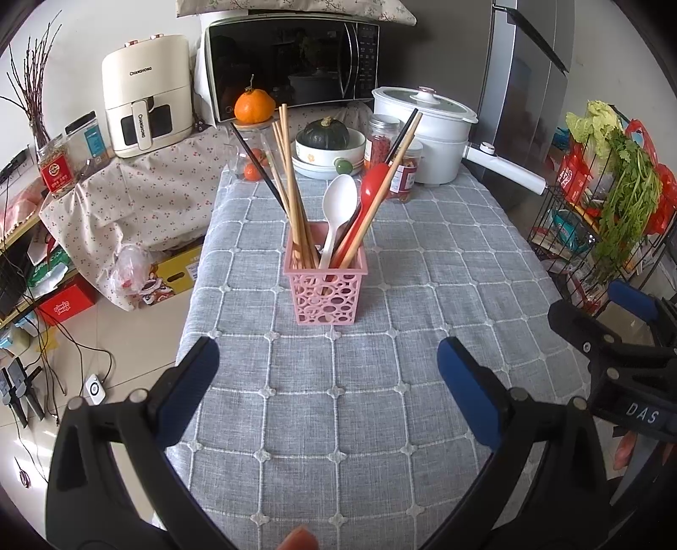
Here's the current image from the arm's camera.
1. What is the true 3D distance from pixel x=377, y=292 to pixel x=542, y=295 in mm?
295 mm
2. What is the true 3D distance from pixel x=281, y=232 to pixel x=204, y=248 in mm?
139 mm
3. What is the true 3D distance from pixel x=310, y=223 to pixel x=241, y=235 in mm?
171 mm
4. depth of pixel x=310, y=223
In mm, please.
283 mm
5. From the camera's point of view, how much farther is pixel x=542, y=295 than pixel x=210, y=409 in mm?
98 mm
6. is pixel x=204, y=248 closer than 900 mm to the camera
yes
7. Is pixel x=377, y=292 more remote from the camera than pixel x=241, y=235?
no
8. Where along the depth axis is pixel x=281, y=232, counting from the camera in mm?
413 mm
